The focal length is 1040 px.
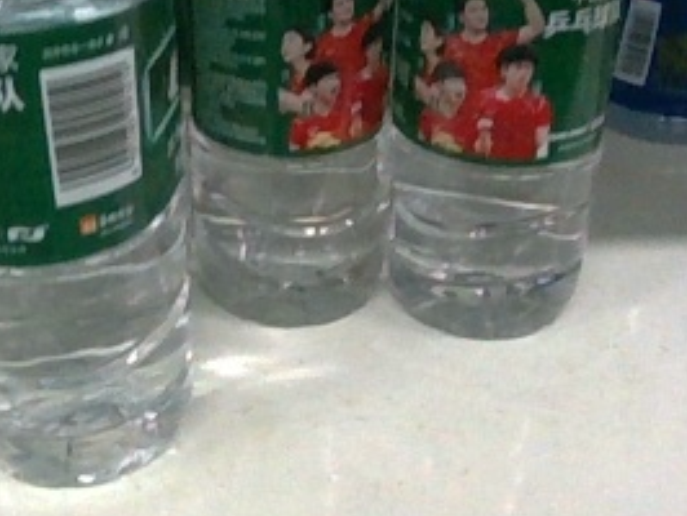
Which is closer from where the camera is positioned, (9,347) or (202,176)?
(9,347)

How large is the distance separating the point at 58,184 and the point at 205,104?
0.281 feet

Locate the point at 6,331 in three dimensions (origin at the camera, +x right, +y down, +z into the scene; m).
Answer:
(-0.077, 0.016, 0.230)

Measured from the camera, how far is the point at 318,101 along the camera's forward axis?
0.278m

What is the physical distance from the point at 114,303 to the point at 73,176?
3.6 centimetres

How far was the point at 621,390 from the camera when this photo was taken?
302 millimetres

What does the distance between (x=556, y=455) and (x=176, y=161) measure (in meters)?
0.126

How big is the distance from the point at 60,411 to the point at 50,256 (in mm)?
49

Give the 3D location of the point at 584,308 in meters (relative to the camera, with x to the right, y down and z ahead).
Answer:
(0.076, 0.015, 0.335)

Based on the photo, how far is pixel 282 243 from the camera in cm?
30.5

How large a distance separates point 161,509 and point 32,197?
0.092 metres

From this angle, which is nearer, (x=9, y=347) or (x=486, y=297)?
(x=9, y=347)

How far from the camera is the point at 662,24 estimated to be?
1.378 ft

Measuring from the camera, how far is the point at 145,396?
0.847 ft

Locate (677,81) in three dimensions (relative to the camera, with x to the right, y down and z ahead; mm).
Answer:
(136, -73, 428)

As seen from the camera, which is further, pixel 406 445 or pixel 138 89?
pixel 406 445

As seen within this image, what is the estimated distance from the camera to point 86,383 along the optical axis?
245mm

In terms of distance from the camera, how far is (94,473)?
0.857 ft

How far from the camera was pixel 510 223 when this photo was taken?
0.297 metres

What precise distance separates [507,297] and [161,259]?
115mm

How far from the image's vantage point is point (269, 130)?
28.1cm
